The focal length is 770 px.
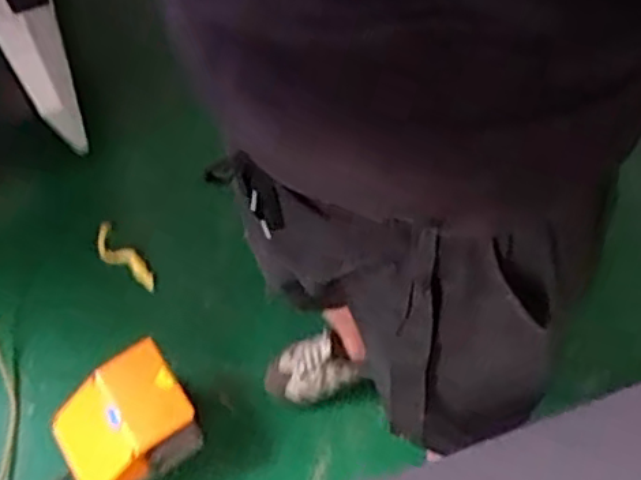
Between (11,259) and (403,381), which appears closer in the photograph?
(403,381)

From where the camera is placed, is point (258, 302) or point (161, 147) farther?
point (161, 147)

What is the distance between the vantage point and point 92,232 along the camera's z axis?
1.641m

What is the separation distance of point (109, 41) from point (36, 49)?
651mm

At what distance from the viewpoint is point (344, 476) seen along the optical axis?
51.05 inches

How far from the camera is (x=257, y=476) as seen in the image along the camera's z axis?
1.376 m

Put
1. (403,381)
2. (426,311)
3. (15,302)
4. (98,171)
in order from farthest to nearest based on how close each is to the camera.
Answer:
(98,171) > (15,302) > (403,381) > (426,311)

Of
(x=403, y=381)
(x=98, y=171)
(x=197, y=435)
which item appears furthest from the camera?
(x=98, y=171)

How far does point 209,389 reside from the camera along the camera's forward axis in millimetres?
1475

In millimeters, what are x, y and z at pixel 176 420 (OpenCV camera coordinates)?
(-242, 304, 1292)

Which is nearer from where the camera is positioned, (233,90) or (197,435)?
(233,90)

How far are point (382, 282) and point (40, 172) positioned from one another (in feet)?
4.078

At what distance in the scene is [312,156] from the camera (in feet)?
1.428

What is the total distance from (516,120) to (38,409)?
50.84 inches

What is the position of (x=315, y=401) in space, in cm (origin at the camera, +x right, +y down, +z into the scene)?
(-0.8, 28.9, 136.5)

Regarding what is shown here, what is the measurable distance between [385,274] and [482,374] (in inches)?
5.27

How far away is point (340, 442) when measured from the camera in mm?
1327

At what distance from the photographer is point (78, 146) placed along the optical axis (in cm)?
158.5

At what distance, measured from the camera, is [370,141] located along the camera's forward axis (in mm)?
413

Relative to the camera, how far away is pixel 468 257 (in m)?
0.506

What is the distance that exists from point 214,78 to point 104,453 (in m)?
0.977

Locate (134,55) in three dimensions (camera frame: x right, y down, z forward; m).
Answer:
(-0.453, -0.450, 1.888)

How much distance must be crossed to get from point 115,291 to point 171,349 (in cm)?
18.1
